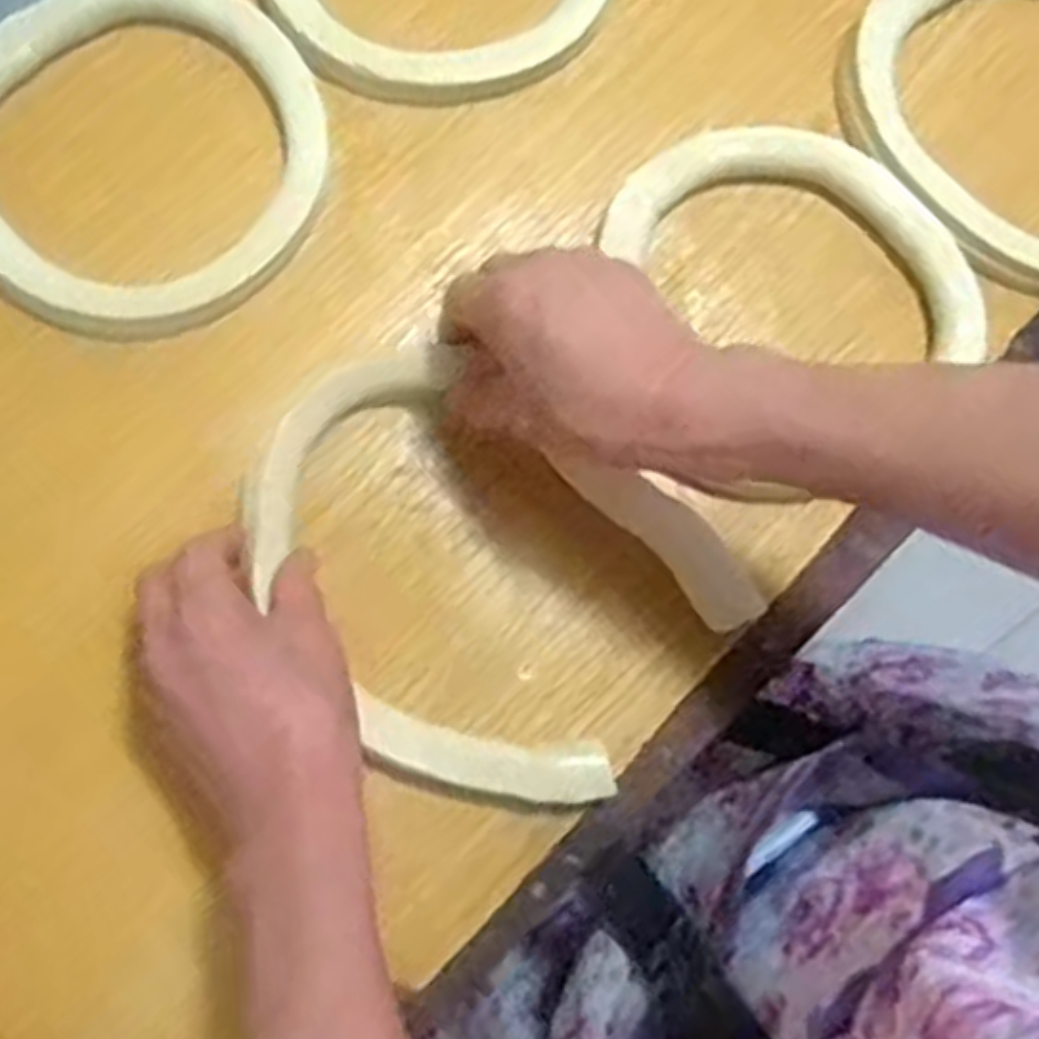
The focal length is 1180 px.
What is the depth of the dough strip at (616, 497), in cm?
50.3
